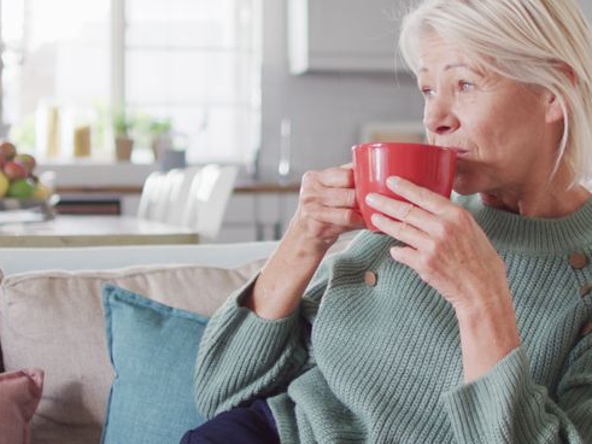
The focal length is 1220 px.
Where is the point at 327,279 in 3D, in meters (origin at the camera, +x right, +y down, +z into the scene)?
(0.04, 0.07, 1.45)

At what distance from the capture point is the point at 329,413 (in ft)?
4.37

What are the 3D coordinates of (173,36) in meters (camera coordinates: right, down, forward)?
(-0.65, -0.99, 6.51)

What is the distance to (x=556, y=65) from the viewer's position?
1356 mm

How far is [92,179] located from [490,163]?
16.5ft

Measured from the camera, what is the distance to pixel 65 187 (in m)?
5.71

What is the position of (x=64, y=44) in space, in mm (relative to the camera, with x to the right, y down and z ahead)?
(-1204, -926, 6382)

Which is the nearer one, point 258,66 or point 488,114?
point 488,114

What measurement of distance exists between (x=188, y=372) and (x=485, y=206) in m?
0.43

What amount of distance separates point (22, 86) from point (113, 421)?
5.01 m

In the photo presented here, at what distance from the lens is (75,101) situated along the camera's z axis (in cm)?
641

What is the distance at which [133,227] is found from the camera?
3218mm

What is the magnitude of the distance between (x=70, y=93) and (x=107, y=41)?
335 mm

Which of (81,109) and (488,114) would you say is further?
(81,109)

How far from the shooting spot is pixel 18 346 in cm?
168

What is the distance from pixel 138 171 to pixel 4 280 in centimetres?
457

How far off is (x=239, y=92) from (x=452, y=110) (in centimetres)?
531

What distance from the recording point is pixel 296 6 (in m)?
6.23

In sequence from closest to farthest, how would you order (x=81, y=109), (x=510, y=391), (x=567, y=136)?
(x=510, y=391) < (x=567, y=136) < (x=81, y=109)

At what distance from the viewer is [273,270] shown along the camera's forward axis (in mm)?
1389

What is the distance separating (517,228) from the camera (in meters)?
1.40

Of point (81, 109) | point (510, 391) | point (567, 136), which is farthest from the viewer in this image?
point (81, 109)

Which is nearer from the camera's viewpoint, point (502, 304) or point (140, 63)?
point (502, 304)
